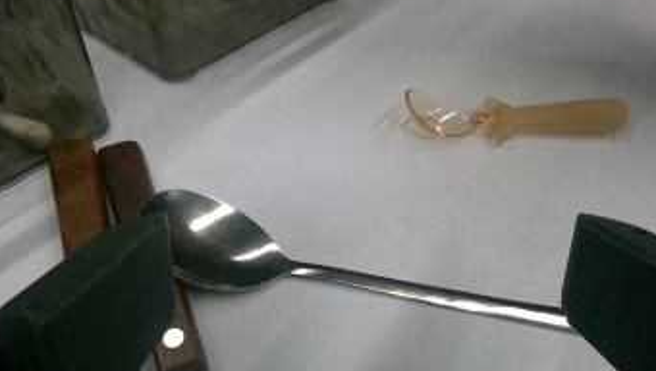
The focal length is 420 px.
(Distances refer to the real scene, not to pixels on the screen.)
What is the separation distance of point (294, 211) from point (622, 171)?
6.62 inches

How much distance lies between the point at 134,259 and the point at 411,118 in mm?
171

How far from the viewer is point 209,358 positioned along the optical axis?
0.128 meters

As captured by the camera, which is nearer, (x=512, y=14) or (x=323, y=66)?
(x=323, y=66)

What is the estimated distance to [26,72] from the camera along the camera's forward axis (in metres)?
0.144

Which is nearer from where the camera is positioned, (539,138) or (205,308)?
(205,308)

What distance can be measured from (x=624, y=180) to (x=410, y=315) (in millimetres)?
141

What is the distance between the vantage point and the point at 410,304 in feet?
0.484

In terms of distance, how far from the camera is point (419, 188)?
0.185 meters

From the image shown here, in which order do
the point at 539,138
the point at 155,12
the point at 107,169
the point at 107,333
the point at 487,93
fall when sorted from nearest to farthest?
the point at 107,333
the point at 107,169
the point at 155,12
the point at 539,138
the point at 487,93

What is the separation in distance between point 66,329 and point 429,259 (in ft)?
0.426

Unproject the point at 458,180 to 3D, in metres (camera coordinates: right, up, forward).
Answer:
(0.060, 0.002, 0.192)

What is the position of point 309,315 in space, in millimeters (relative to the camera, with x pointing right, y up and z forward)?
(-6, -44, 141)

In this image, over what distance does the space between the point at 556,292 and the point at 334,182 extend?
9.8 cm

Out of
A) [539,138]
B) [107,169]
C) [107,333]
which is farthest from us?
[539,138]

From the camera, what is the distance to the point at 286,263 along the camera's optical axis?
150 millimetres

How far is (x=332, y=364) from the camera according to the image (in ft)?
0.429

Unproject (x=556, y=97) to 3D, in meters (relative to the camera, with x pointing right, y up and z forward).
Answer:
(0.134, 0.051, 0.246)

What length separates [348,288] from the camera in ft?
0.489

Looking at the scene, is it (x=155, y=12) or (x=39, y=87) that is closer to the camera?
(x=39, y=87)

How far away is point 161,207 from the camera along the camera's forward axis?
14.0cm

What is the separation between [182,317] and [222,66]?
0.145 m

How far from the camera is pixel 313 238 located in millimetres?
161
